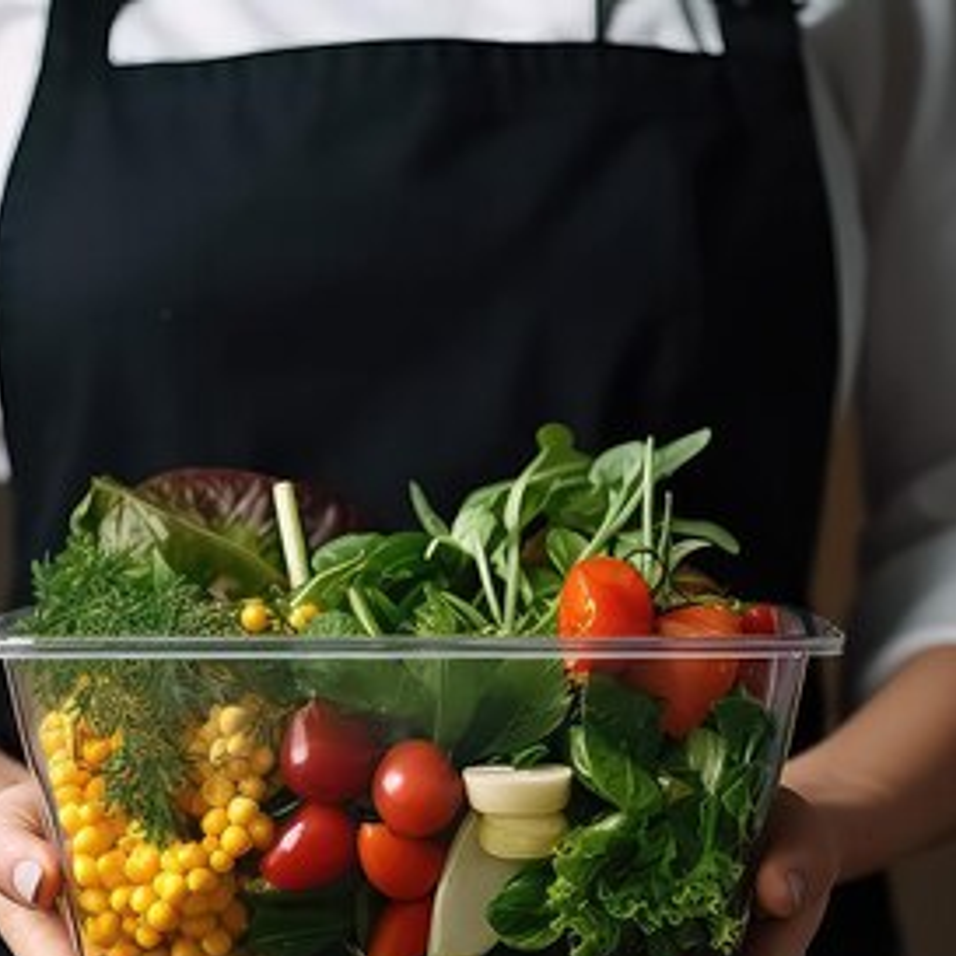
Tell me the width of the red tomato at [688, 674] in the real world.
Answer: 3 centimetres
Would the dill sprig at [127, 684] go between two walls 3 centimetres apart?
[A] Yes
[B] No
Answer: B
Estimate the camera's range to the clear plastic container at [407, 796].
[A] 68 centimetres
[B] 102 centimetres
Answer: B
